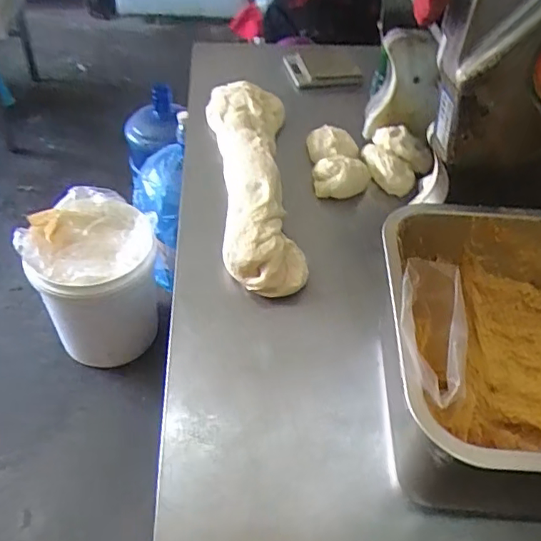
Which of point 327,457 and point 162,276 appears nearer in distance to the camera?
point 327,457

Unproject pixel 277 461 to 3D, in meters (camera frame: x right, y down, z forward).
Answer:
(0.006, 0.178, 0.515)

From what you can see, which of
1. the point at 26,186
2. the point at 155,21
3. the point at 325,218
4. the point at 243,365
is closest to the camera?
the point at 243,365

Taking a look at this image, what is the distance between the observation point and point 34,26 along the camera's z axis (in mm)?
1913

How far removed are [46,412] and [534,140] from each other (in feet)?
4.463

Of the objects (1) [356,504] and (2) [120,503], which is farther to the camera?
(2) [120,503]

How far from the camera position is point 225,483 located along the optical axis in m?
0.500

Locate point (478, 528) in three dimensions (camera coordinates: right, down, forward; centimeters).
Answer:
(18.4, 22.8, 48.8)

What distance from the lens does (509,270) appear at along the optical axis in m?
0.576

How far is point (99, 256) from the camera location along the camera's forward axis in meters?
1.266

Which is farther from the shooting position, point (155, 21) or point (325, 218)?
point (155, 21)

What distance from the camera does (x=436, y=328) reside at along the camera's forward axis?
50.8 centimetres

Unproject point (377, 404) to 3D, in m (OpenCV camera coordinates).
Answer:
(0.105, 0.131, 0.541)

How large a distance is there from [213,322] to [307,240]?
9.58 inches

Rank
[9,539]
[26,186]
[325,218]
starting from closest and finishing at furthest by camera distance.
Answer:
[325,218]
[9,539]
[26,186]

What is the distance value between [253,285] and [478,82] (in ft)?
1.018

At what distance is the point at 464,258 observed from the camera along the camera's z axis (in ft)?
1.878

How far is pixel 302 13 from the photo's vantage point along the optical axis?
3.753 feet

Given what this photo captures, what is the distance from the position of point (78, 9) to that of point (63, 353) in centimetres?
112.1

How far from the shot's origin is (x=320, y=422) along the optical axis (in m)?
0.538

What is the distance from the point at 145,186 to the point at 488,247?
1.056 m

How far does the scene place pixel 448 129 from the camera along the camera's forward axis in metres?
0.551

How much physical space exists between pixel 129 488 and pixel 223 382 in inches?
31.90
